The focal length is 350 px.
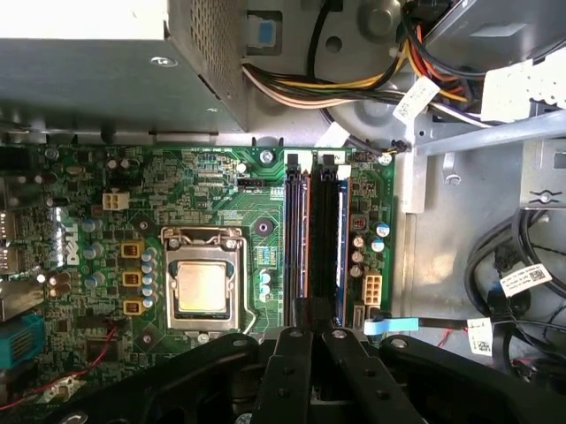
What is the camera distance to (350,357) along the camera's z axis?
10.1cm

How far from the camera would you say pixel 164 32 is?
0.071m

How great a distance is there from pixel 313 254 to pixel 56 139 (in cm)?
17.6

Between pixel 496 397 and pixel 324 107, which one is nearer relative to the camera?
pixel 496 397

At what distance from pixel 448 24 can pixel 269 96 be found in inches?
4.21

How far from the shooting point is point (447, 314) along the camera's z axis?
0.795ft

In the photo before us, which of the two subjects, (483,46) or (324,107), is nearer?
(483,46)

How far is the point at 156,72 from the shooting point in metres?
0.093

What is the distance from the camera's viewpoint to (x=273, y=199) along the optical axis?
21.6cm

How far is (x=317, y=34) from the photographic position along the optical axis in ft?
0.702

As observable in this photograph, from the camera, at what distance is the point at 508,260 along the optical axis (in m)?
0.223

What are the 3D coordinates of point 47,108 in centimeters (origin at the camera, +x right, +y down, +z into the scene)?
(-10.0, -4.6, 14.6)

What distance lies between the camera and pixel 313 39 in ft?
0.701

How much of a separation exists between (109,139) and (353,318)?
187mm

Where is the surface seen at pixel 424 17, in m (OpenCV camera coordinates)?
(0.064, -0.090, 0.156)

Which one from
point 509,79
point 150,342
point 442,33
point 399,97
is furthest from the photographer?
point 150,342

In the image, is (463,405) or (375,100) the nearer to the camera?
(463,405)

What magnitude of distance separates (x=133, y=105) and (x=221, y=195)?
86 mm

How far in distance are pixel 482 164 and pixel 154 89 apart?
0.692ft

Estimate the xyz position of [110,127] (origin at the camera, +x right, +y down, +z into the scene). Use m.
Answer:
(-0.101, -0.051, 0.203)

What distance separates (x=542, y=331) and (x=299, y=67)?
0.237 metres

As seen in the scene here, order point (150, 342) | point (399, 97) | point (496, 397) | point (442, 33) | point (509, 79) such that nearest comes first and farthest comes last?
point (496, 397), point (509, 79), point (442, 33), point (399, 97), point (150, 342)

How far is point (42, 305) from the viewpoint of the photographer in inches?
8.83
